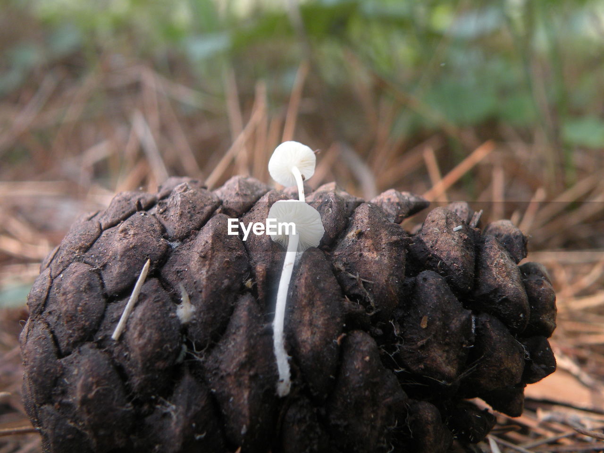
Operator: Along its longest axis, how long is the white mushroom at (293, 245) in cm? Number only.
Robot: 3.0
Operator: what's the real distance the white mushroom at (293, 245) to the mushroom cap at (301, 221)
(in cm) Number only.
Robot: 0.4
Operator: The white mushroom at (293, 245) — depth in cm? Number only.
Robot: 7.6
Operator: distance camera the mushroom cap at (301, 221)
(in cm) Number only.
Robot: 7.6
